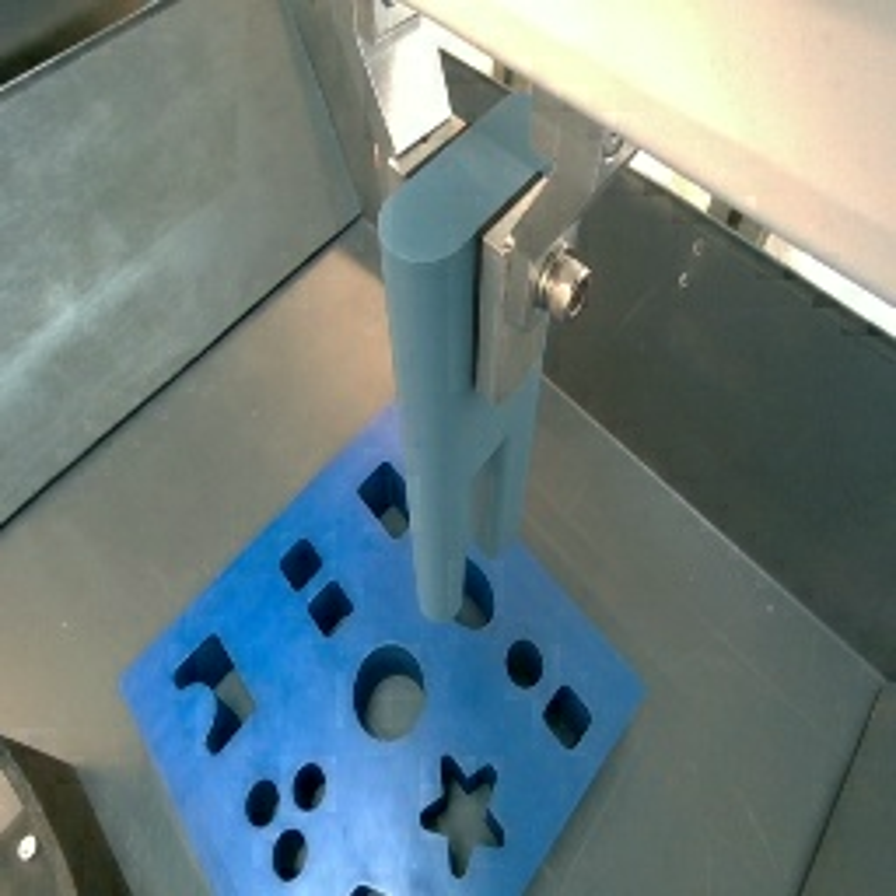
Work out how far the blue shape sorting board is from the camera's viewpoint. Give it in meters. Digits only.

0.319

